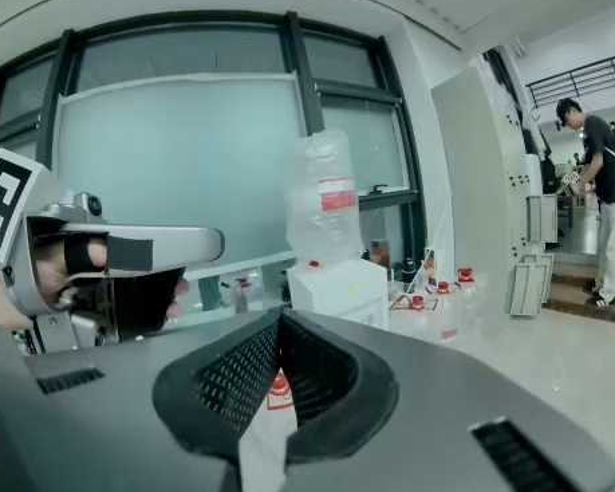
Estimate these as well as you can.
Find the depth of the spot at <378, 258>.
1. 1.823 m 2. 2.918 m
1
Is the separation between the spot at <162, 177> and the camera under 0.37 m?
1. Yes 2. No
2
